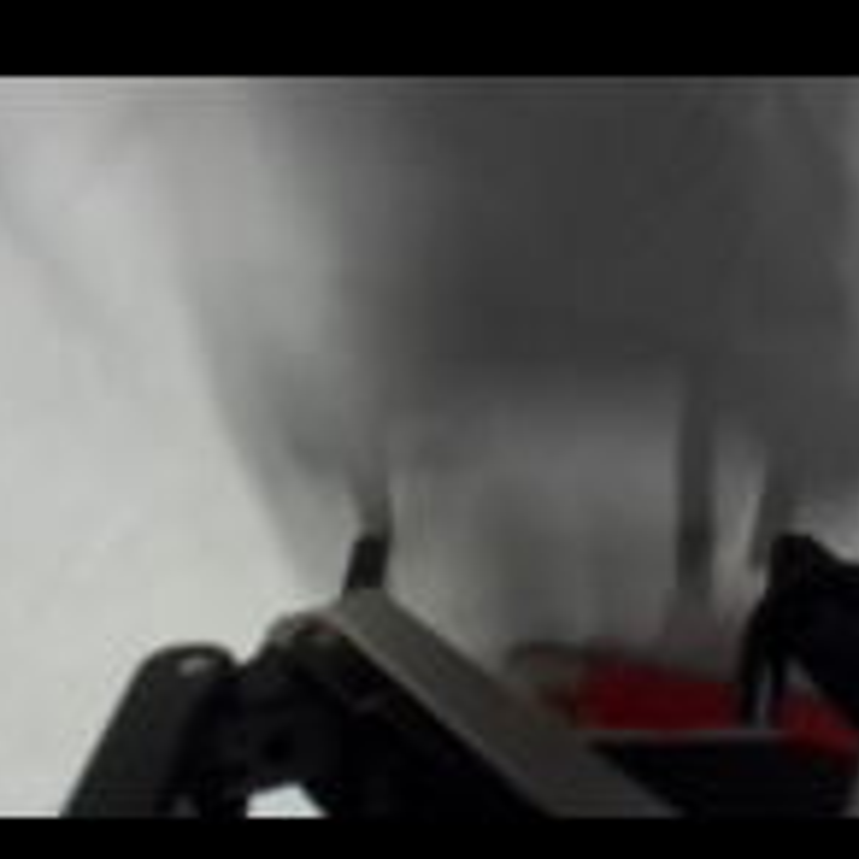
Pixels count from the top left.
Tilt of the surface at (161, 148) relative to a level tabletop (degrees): 0
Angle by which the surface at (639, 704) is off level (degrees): 70
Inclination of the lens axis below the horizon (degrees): 61
